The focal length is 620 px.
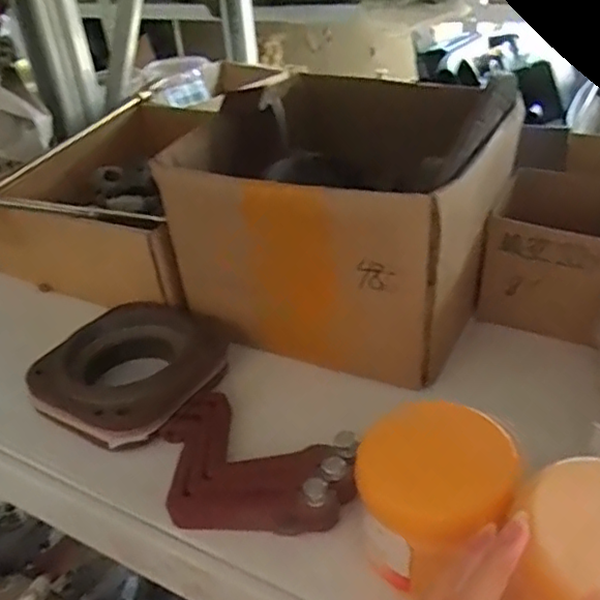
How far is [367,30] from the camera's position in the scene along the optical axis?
2.070 metres

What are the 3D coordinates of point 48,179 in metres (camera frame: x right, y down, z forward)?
(-0.284, -0.136, 0.700)

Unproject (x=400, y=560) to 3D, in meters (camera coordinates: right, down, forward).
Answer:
(0.054, 0.138, 0.330)

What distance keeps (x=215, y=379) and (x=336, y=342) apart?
0.105 metres

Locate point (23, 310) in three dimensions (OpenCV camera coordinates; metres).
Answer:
(-0.310, 0.012, 0.694)

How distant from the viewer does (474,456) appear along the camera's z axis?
320 mm

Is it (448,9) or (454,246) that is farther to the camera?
(448,9)

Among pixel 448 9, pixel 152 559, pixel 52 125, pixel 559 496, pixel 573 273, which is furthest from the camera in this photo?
pixel 448 9

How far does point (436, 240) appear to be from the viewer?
1.313 ft

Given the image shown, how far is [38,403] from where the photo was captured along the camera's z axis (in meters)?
0.476

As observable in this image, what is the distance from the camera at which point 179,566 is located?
38.8 centimetres

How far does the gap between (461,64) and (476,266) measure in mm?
325

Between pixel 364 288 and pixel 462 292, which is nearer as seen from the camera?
pixel 364 288

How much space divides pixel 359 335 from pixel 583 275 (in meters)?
0.180

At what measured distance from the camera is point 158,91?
0.833m

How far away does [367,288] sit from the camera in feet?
1.427

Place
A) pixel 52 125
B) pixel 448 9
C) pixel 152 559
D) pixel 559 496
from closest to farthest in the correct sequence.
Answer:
pixel 559 496 < pixel 152 559 < pixel 52 125 < pixel 448 9

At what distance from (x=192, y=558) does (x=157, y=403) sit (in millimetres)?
112

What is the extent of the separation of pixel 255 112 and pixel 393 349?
240 mm

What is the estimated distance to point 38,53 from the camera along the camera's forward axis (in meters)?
0.701

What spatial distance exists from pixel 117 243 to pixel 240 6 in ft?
1.504

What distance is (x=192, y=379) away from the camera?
471 mm

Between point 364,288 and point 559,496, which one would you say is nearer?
point 559,496
